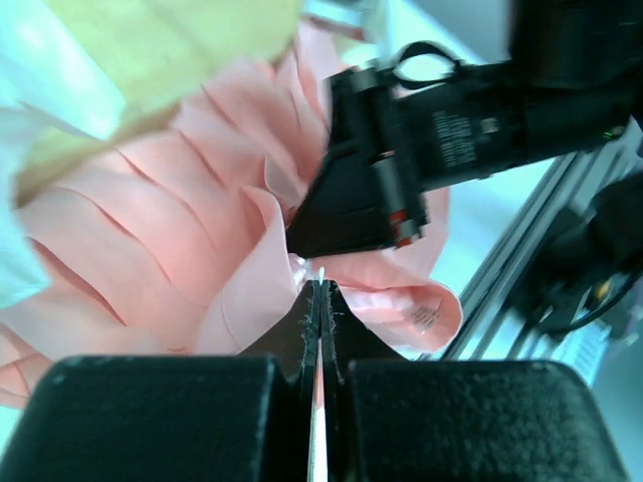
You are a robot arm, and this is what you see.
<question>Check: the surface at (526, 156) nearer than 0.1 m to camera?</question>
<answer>no</answer>
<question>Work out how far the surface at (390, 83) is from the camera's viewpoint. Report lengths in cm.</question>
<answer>The surface at (390, 83) sits about 20.7 cm away.</answer>
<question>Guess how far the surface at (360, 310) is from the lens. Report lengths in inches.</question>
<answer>It's roughly 12.4 in from the lens.</answer>
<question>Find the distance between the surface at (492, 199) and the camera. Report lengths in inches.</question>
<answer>Approximately 19.2 in.</answer>
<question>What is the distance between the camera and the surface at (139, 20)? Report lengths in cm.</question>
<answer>The depth is 43.2 cm.</answer>
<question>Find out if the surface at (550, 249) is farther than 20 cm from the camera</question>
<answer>yes</answer>
